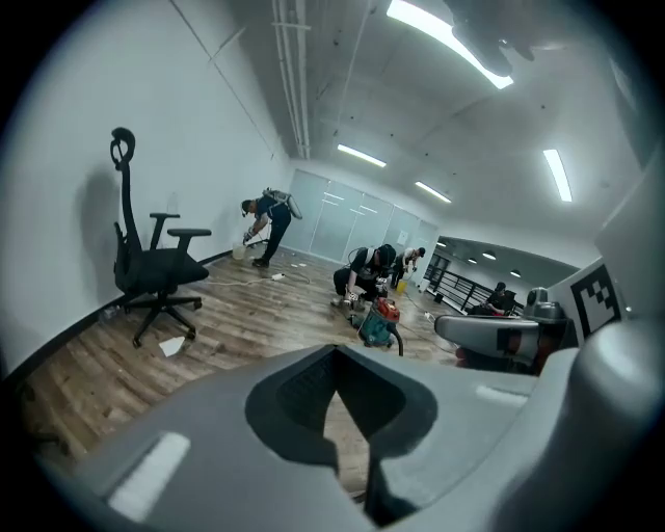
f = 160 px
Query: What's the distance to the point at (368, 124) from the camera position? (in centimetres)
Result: 288 centimeters.
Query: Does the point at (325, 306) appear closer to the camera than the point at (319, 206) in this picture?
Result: Yes.
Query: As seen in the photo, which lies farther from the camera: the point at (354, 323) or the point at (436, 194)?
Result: The point at (436, 194).
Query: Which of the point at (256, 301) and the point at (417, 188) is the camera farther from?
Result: The point at (417, 188).
